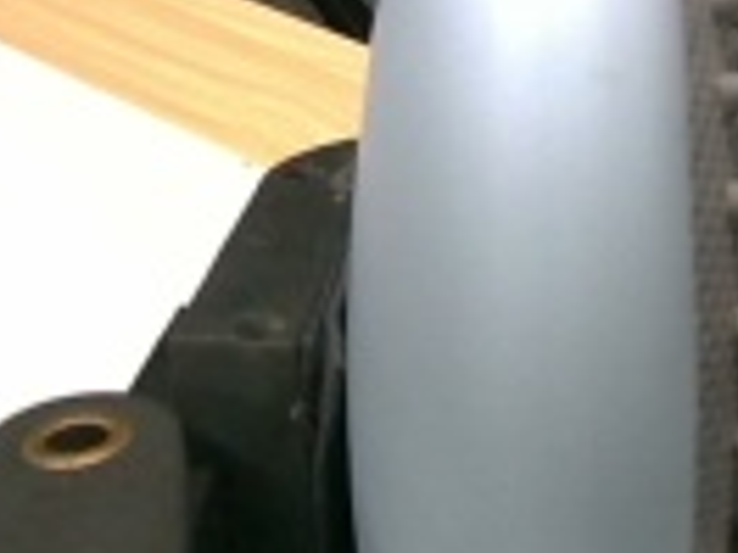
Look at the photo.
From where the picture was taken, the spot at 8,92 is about 448 millimeters away.
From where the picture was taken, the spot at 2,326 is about 365 millimeters away.
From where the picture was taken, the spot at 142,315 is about 364 millimeters away.
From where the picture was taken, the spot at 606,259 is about 60 millimeters away.
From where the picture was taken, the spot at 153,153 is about 418 millimeters away.
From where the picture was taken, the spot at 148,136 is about 425 millimeters away.
